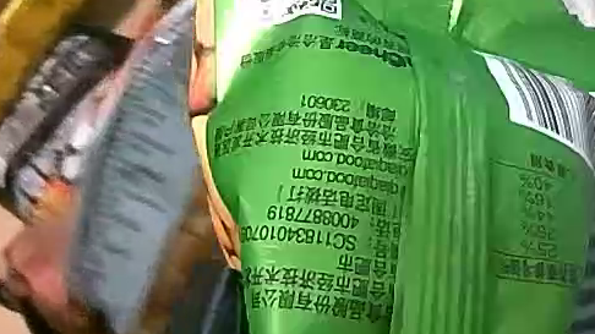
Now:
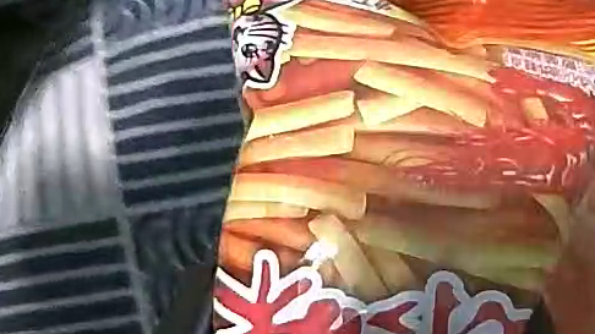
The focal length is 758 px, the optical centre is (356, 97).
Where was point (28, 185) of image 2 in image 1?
out of view
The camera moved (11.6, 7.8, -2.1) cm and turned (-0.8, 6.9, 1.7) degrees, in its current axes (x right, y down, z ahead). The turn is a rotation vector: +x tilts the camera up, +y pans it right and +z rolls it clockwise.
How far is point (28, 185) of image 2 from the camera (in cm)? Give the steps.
Same point in image 1: out of view, so can't triangulate
Estimated depth: about 29.2 cm
